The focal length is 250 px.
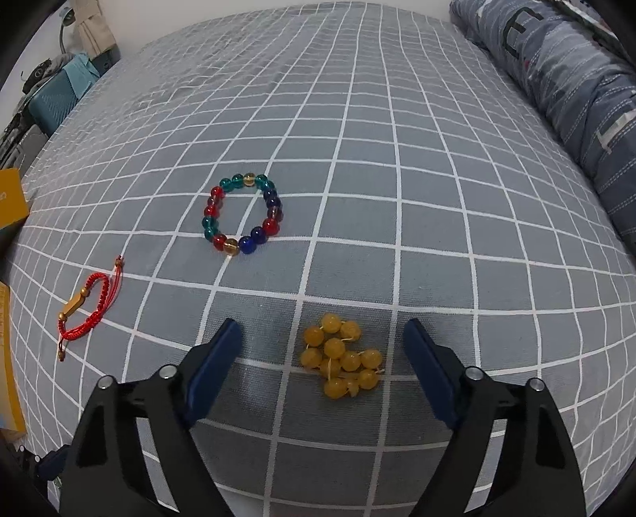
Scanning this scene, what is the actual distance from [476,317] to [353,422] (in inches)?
3.41

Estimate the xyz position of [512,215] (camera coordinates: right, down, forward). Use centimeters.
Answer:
(15.0, -3.4, 15.1)

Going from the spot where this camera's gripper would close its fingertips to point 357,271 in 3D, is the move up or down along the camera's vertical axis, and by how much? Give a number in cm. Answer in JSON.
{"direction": "up", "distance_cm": 3.0}

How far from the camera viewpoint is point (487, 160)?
185 mm

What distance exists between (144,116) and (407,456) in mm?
501

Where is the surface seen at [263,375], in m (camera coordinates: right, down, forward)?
(-0.030, 0.057, 0.107)

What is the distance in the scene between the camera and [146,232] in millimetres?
151

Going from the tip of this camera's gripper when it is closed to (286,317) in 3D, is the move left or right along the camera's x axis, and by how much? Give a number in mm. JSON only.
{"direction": "left", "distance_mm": 20}

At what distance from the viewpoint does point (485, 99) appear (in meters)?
0.267

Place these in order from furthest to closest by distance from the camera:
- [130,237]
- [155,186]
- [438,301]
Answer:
[155,186], [130,237], [438,301]

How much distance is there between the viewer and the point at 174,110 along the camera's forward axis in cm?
25.6

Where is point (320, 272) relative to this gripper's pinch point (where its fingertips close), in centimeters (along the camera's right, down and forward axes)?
(-0.3, -2.9, 0.4)

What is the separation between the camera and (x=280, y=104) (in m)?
0.238

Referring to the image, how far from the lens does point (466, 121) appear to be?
22.4 centimetres

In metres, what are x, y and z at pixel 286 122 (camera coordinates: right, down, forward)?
(-0.038, -0.136, 0.215)

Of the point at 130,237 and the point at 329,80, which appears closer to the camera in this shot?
the point at 130,237

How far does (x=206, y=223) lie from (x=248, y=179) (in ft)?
0.153

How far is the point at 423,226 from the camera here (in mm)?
147

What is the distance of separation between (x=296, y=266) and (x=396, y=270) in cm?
5.6

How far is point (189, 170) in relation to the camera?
0.602 feet

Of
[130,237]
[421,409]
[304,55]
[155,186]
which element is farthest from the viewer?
[304,55]

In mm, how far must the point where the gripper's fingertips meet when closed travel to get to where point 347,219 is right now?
66

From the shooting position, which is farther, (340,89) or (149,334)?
(340,89)

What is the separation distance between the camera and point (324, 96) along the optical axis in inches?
9.63

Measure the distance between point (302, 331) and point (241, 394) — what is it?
4.6 centimetres

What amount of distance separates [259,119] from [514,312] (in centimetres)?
28.0

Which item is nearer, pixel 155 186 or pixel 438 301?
pixel 438 301
